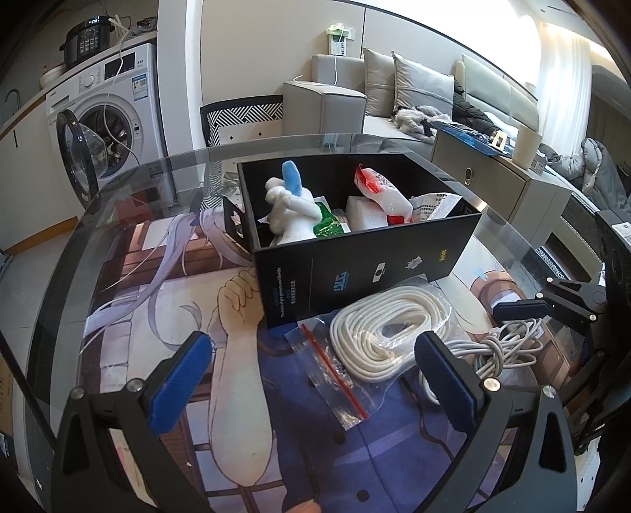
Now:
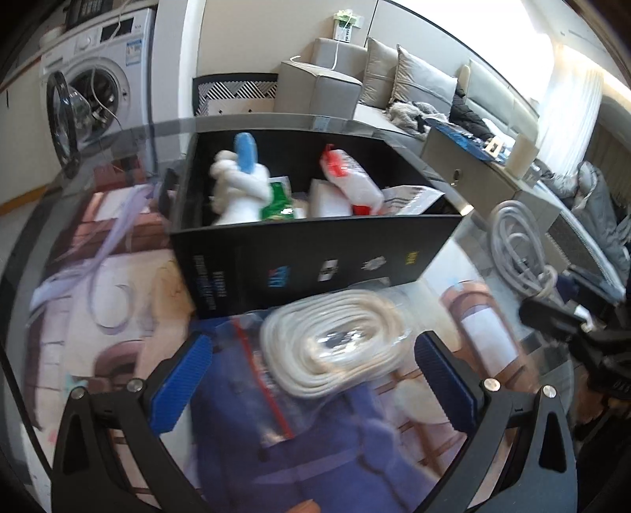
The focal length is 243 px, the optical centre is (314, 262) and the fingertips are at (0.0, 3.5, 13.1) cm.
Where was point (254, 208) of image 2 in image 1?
[309, 226]
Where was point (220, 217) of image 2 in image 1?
[282, 236]
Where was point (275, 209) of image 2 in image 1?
[324, 225]
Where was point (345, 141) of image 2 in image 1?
[371, 160]
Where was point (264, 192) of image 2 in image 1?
[316, 211]
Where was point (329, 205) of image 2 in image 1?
[368, 217]
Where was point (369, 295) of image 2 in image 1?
[413, 290]
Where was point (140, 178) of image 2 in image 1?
[164, 208]
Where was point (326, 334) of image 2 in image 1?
[384, 326]
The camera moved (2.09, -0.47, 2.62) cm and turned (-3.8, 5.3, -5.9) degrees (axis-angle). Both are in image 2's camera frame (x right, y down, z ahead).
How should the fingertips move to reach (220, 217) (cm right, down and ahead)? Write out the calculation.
In image 1: (282, 236)
Lens distortion: too large to triangulate
Depth: about 13.7 cm
Right of the camera: about -5.6 cm
Down from the camera: about -2.7 cm
From the fingertips = (right, down, depth) - fingertips = (-5.6, -2.7, 13.7) - (0.0, 3.5, 13.1) = (-5.6, -6.2, 0.6) cm
Is that point where the fingertips would close? no
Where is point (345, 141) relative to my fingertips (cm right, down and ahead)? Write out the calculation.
In image 1: (371, 160)
Lens distortion: too large to triangulate
Depth: about 19.9 cm
Right of the camera: about 2.8 cm
Down from the camera: about -10.9 cm
From the fingertips = (right, down, depth) - fingertips = (2.8, -10.9, 19.9) - (0.0, 3.5, 13.1) = (2.8, -14.4, 6.8) cm
Is that point where the fingertips would close? no
